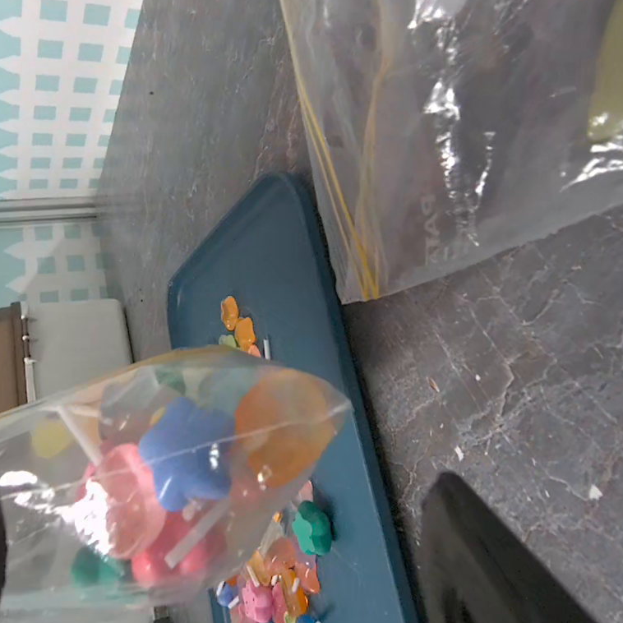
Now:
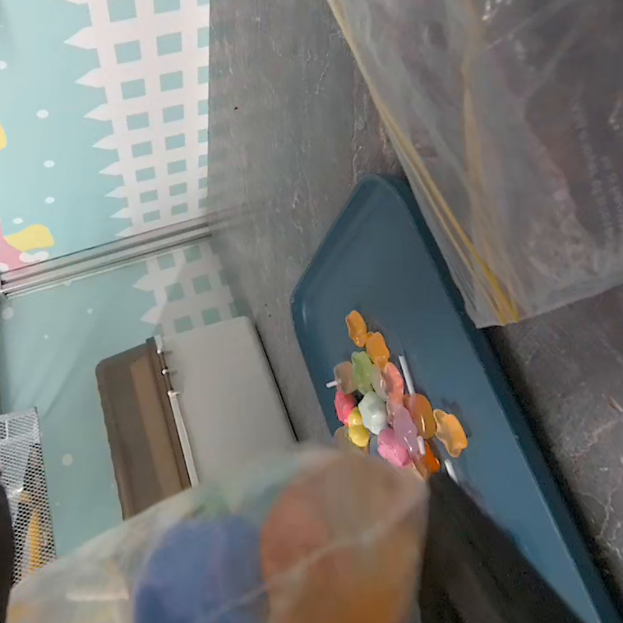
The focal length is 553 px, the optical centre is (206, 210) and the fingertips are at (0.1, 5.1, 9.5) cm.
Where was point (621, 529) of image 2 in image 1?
[419, 492]
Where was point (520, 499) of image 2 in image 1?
[347, 468]
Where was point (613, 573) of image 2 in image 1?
[406, 530]
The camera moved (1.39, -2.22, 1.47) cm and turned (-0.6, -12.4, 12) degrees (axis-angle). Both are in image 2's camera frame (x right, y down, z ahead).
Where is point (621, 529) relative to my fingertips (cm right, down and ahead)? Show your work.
In image 1: (419, 492)
Lens distortion: small
With the camera's turn undone = (419, 492) rotated by (0.6, 12.4, -12) degrees = (633, 451)
Shift in y = 451 - 529 = -78 px
Pixels from centre = 451 - 210 = 241 px
Depth = (focal length × move down - pixels from centre × move ahead) / shift = (553 × (-2.22) - 241 × 1.47) / (-78) = (-1227.66 - 354.27) / (-78) = -1581.93 / (-78) = 20.3 cm
Right of the camera ≈ 15.3 cm
Down from the camera ≈ 11.0 cm
From the fingertips = (right, down, depth) - fingertips = (15.3, 11.0, 20.3) - (0.1, 5.1, 9.5) = (15.2, 5.9, 10.8) cm
Between the fingers? no
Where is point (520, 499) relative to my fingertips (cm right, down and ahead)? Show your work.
In image 1: (347, 468)
Lens distortion: small
With the camera's turn undone = (347, 468) rotated by (0.6, 12.4, -12) degrees = (539, 434)
Shift in y = 434 - 499 = -65 px
Pixels from centre = 434 - 210 = 224 px
Depth = (focal length × move down - pixels from centre × move ahead) / shift = (553 × (-2.22) - 224 × 1.47) / (-65) = (-1227.66 - 329.28) / (-65) = -1556.94 / (-65) = 24.0 cm
Right of the camera ≈ 13.7 cm
Down from the camera ≈ 11.7 cm
From the fingertips = (right, down, depth) - fingertips = (13.7, 11.7, 24.0) - (0.1, 5.1, 9.5) = (13.6, 6.6, 14.5) cm
Between the fingers? no
